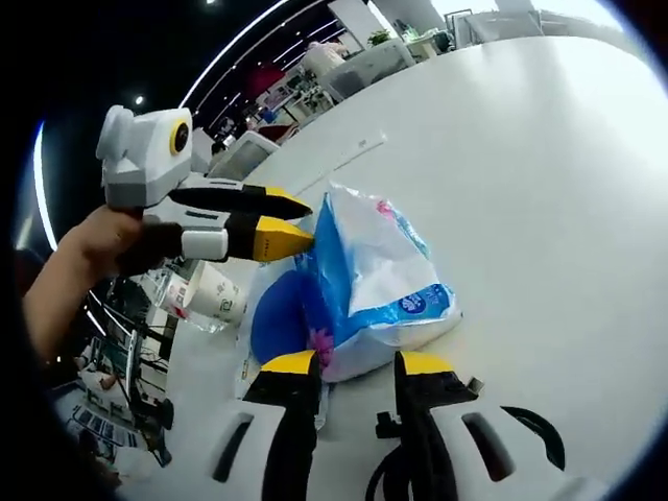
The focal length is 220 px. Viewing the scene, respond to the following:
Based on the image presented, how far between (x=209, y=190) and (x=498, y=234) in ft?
0.789

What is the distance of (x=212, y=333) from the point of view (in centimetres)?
32.3

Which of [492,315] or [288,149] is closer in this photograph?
[492,315]

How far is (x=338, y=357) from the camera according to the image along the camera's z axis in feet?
0.386

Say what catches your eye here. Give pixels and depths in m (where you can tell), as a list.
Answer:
- clear plastic bottle (176, 301)
- black looped cable (550, 436)
- white paper cup (218, 296): 0.241 m

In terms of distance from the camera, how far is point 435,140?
248 millimetres

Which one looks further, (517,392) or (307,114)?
(307,114)

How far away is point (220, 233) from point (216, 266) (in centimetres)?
47.5

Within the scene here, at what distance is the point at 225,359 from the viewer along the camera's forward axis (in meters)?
0.257

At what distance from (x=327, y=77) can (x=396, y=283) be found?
1.079 metres

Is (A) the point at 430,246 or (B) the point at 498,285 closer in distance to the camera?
(B) the point at 498,285

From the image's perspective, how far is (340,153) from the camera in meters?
0.390

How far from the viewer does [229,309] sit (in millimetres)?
252

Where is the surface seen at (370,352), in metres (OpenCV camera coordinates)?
(0.010, 0.055, 0.116)

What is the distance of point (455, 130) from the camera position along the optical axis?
23.7 centimetres

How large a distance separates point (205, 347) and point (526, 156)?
21.59 inches

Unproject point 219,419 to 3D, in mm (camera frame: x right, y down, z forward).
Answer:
(-43, 53, 47)

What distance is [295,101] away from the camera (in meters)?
3.343
